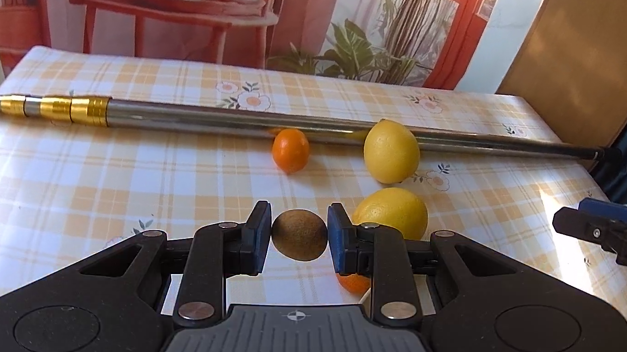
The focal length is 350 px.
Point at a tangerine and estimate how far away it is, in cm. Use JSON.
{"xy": [291, 149], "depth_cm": 30.6}
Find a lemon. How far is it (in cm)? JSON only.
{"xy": [390, 156], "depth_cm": 31.0}
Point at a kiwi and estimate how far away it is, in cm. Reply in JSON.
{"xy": [300, 235], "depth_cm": 13.2}
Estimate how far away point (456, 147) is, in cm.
39.3
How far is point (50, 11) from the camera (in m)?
0.592
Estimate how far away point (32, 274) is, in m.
0.176
